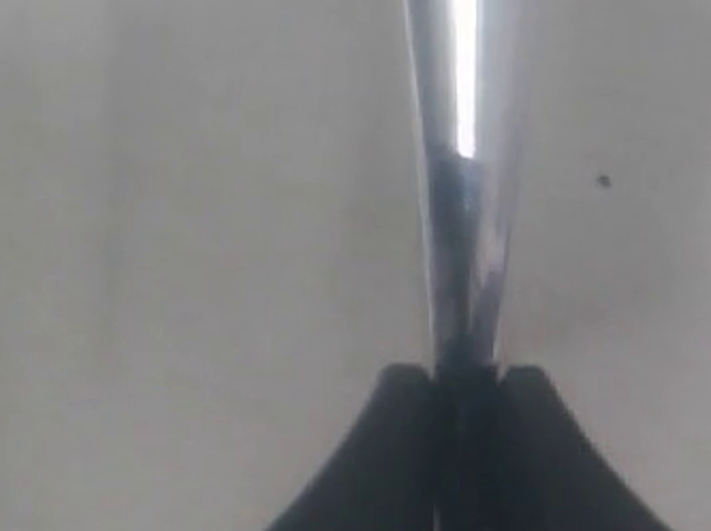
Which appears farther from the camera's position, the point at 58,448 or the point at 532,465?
the point at 58,448

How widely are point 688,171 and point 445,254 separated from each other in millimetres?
35

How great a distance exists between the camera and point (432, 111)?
0.13 m

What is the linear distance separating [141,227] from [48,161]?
0.02 m

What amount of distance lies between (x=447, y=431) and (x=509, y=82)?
4.5 centimetres

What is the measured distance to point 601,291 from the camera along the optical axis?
0.14m

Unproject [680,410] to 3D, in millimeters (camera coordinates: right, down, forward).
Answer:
(44, 20, 141)

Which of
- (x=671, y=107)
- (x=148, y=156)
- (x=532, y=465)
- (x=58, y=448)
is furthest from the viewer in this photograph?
(x=58, y=448)

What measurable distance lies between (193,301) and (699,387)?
0.07 m

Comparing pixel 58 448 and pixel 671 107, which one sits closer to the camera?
pixel 671 107

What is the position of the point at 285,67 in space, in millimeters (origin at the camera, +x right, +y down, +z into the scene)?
(-9, -26, 135)

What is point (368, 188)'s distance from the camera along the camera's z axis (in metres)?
0.14

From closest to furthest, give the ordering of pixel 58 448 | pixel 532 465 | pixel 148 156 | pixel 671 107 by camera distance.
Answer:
pixel 532 465 < pixel 671 107 < pixel 148 156 < pixel 58 448

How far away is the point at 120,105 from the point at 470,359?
0.06 meters

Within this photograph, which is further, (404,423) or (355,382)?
(355,382)

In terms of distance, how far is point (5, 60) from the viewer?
150 millimetres

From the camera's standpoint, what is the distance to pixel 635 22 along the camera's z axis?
0.12 metres

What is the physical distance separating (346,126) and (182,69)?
23 millimetres

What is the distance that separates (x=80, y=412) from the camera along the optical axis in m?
0.18

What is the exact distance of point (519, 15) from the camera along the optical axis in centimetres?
12.2

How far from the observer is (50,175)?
157 mm

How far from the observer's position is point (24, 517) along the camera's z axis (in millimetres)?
198

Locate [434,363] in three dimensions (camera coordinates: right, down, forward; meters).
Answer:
(0.011, 0.014, 0.151)
